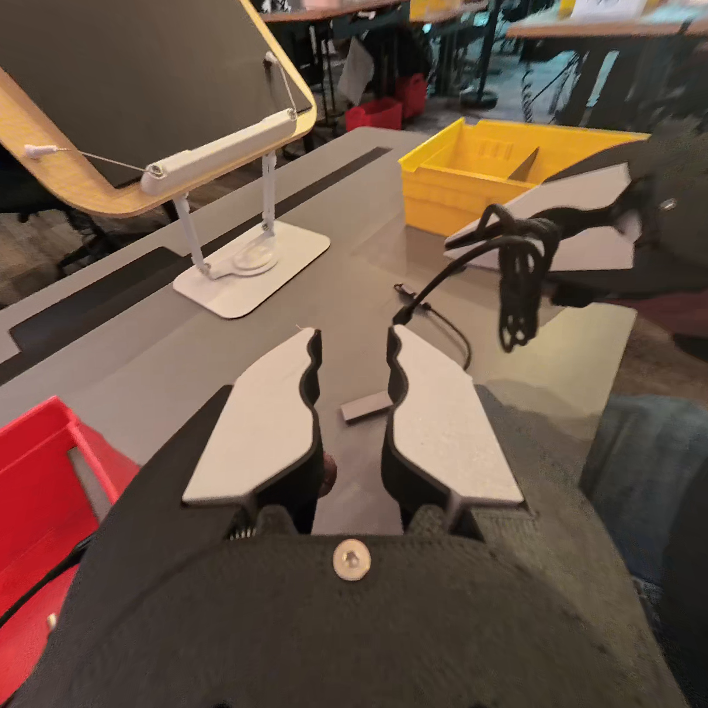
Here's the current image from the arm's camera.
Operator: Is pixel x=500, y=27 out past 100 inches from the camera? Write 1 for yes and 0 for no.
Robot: 1
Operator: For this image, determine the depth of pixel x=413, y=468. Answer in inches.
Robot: 2.7 inches or so.
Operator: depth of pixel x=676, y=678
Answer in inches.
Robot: Close to 7.1 inches.
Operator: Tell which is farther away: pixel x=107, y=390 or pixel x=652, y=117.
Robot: Pixel x=652, y=117 is the farther one.
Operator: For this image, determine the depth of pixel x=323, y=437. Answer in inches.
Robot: It's roughly 11.5 inches from the lens.
